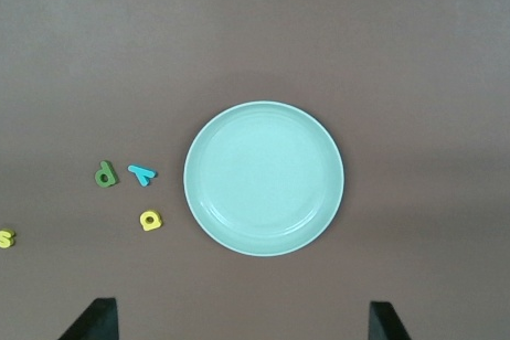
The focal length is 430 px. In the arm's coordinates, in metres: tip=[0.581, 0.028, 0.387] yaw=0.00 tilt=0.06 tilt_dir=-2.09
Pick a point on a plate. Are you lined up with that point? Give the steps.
Plate: at (264, 169)
Spot straight below the gripper: (272, 151)
Offset right in the image ~ -0.011 m
Offset up in the image ~ -0.023 m
Image right, in the arm's axes = (cos(yaw), sin(yaw)) = (cos(0.00), sin(0.00)) = (1.000, 0.000)
Image up, in the arm's axes = (-sin(yaw), cos(yaw)) = (0.000, 1.000)
Move = offset right * image right + offset up * image up = -0.011 * (1.000, 0.000) + (-0.023) * (0.000, 1.000) = (-0.011, -0.023) m
Target = tip + move = (0.581, 0.028) + (-0.011, -0.023) = (0.570, 0.005) m
Length of the move = sqrt((-0.011)**2 + (-0.023)**2) = 0.025 m
Lined up (within 0.02 m)? 0.025 >= 0.02, so no
